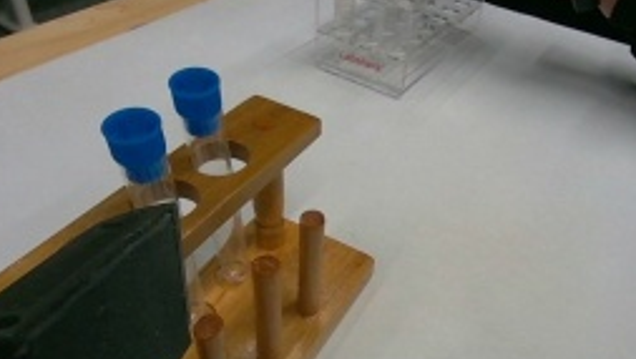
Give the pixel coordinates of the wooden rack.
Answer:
(240, 320)

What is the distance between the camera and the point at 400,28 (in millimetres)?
411

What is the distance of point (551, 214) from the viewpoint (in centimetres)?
32.0

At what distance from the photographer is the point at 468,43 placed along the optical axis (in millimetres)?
500

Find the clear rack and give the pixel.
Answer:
(403, 18)

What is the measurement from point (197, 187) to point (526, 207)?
21.2 cm

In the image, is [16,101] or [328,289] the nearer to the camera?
[328,289]

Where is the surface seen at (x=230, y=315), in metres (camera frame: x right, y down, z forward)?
(-0.038, 0.060, 0.244)

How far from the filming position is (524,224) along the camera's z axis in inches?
12.34

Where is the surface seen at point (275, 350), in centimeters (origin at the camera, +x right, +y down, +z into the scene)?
(-1.6, 6.8, 21.7)

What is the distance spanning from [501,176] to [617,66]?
22.8cm

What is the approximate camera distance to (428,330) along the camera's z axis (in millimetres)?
256

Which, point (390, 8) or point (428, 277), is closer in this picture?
point (428, 277)

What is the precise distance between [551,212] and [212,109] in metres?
0.228

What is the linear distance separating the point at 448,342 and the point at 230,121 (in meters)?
0.141

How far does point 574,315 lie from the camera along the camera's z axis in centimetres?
26.2

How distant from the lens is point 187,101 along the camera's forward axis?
0.184 meters

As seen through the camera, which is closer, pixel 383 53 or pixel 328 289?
pixel 328 289

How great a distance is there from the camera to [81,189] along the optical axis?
1.084 ft
